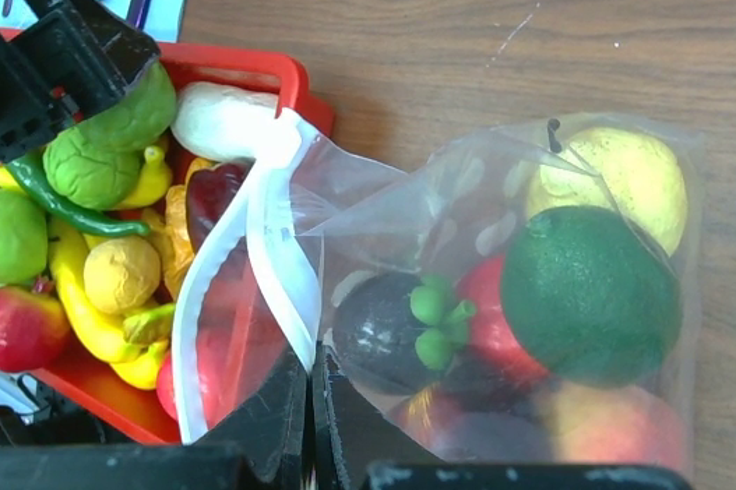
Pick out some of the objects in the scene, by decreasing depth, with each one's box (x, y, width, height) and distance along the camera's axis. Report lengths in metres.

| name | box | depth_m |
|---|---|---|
| yellow banana | [113, 145, 60, 66] | 0.445 |
| yellow banana | [110, 341, 59, 50] | 0.445 |
| yellow banana | [49, 218, 93, 145] | 0.443 |
| green chili pepper | [6, 151, 143, 86] | 0.438 |
| green cabbage | [43, 127, 99, 84] | 0.405 |
| white radish | [172, 82, 106, 80] | 0.390 |
| red apple | [535, 381, 151, 89] | 0.257 |
| yellow lemon | [525, 127, 162, 127] | 0.244 |
| green avocado | [500, 205, 183, 182] | 0.228 |

